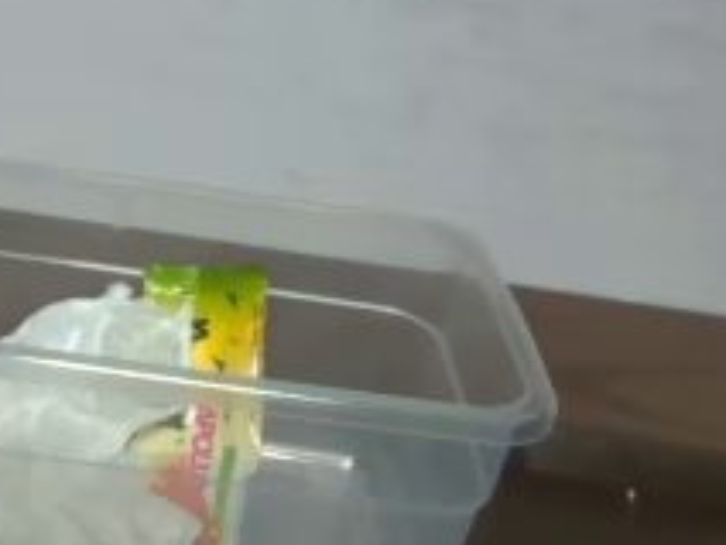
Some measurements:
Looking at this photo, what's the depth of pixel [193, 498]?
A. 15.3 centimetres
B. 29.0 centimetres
B. 29.0 centimetres
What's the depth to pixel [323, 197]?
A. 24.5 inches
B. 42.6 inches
A. 24.5 inches
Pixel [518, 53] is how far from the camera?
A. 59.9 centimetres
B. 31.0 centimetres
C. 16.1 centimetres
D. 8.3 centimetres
A. 59.9 centimetres
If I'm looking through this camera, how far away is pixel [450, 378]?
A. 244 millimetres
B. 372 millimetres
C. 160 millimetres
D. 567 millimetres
B. 372 millimetres
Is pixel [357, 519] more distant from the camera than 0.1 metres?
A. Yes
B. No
A. Yes
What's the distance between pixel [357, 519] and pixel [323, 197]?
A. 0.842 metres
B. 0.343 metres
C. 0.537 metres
B. 0.343 metres
